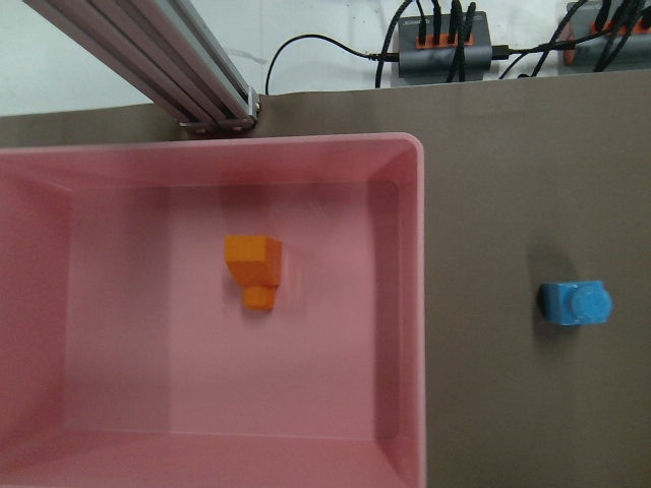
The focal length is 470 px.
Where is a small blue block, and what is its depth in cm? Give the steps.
Location: (575, 302)
Edges: (544, 304), (611, 301)
Size in pixels = sqrt((611 - 544)^2 + (304 - 301)^2) = 67 px
Physical size: about 5.0 cm
Distance = focal length * physical size / size in pixels = 470 * 5.0 / 67 = 35.1 cm
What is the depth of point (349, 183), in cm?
40.7
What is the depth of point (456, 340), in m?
0.388
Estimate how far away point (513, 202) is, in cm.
39.2
